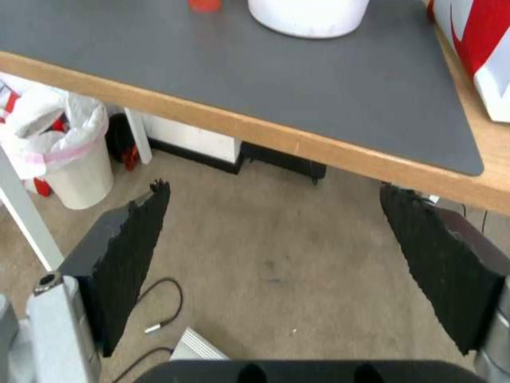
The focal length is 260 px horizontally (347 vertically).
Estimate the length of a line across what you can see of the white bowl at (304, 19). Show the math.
Actual size ≈ 16.1 cm
Edge pixels: (256, 19), (361, 19)
Size in pixels = 361 - 256 = 105 px
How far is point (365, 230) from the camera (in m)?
1.219
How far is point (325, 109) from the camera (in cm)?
28.7
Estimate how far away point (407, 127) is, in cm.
27.1
